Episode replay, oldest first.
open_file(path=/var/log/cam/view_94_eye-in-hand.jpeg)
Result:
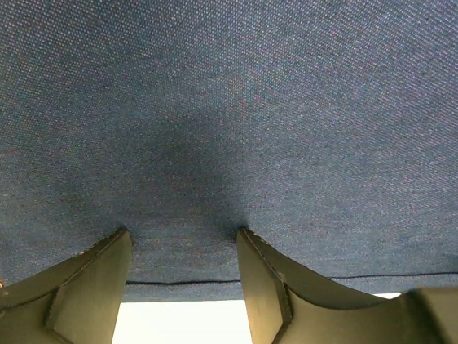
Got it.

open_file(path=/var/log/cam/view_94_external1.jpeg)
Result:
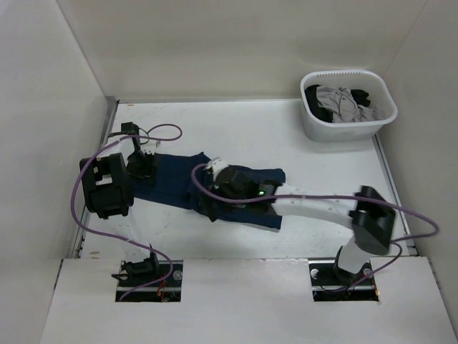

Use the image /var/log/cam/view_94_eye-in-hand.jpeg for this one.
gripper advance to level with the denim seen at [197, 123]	1.1 cm.
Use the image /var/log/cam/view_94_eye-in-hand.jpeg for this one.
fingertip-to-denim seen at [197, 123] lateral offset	Right 0.7 cm.
